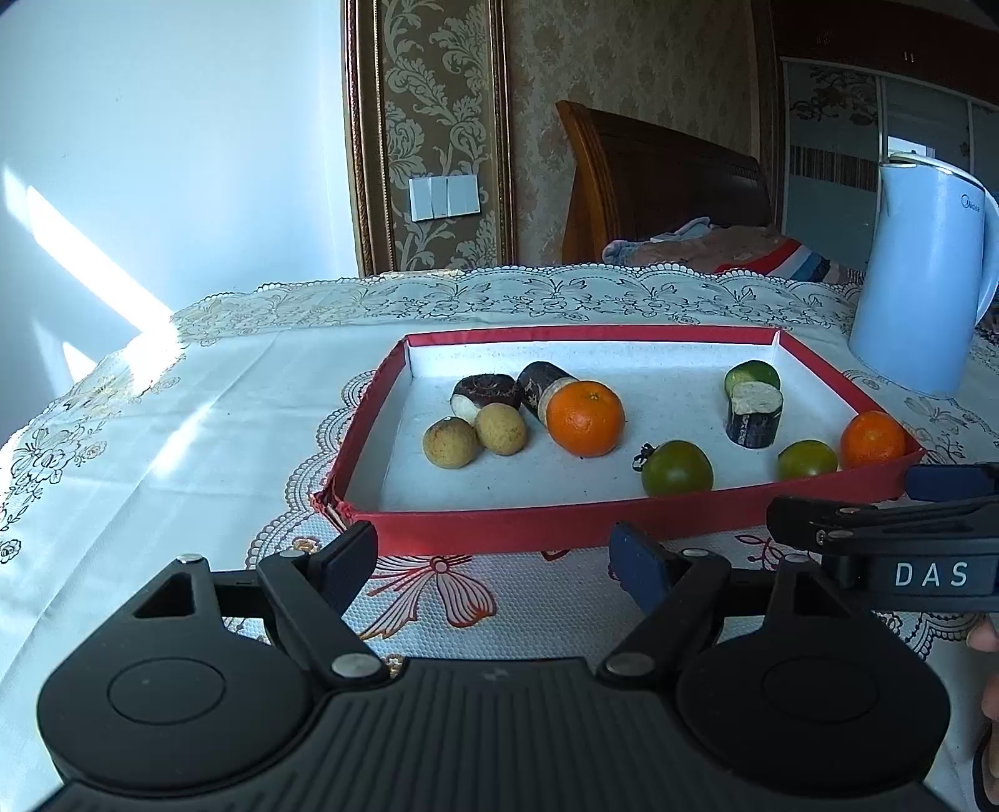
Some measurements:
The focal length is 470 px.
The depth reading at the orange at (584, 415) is 24 cm.
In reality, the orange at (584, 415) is 4 cm wide.
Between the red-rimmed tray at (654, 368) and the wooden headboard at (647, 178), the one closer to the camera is the red-rimmed tray.
